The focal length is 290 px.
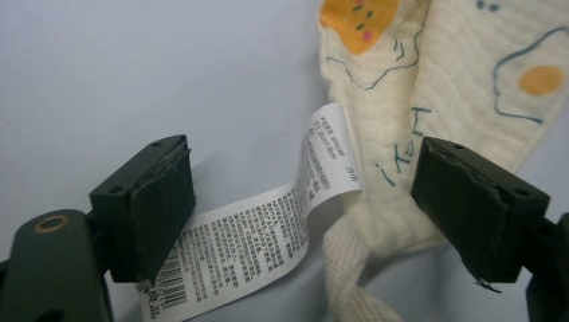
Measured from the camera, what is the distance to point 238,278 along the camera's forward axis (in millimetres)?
91

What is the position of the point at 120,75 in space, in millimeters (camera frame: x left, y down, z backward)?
(69, -36, -122)

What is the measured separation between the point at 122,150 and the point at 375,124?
9.1 cm

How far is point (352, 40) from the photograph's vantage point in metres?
0.103

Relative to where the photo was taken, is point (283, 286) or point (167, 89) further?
point (167, 89)

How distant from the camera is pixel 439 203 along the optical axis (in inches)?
3.09

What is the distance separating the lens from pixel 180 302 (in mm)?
88

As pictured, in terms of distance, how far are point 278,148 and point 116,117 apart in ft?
0.214

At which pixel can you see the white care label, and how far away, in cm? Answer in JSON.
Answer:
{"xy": [269, 227], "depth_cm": 9.8}

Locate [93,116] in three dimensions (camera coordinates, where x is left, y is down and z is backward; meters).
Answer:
(0.075, -0.017, -0.113)

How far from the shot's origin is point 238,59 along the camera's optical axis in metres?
0.127

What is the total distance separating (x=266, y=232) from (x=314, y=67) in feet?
0.242

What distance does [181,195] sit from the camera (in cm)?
8.2

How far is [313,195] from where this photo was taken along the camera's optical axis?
0.253 feet

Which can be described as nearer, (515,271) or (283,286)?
(515,271)

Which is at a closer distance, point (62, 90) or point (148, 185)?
point (148, 185)

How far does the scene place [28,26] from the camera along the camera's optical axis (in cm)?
13.2

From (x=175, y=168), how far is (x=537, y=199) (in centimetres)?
8.5
